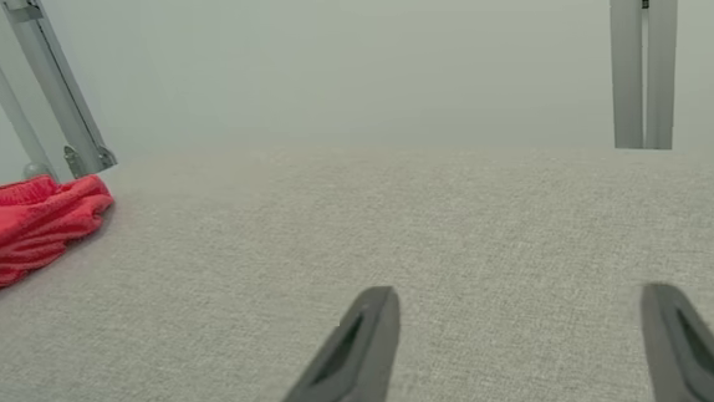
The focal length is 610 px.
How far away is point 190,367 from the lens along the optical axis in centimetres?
33.4

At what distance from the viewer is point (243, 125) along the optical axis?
1125 mm

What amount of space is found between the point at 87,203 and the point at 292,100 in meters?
0.553

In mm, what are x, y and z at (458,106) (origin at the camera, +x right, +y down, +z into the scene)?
(146, -135, 885)

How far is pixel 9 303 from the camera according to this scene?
458 mm

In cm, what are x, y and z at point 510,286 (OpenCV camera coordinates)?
(8.1, 4.6, 31.6)

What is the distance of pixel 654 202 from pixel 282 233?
250 millimetres

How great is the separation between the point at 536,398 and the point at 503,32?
643mm

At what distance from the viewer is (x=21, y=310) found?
0.443m

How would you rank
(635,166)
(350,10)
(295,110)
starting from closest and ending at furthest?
(635,166) < (350,10) < (295,110)

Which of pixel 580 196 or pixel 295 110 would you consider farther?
pixel 295 110

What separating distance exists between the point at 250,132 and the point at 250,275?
746mm

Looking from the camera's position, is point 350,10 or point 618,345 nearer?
point 618,345

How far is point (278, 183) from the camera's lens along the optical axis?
21.09 inches

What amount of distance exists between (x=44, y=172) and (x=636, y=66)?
3.517ft

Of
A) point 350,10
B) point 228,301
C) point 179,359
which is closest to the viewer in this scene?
point 179,359

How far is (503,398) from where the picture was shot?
250mm

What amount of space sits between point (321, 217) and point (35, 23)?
1029 mm

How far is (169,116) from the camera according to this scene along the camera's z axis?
1.210 metres

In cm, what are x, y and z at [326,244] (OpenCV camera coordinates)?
(-1.8, 2.9, 40.9)

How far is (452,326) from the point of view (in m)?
0.300

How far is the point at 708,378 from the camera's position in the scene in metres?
0.074
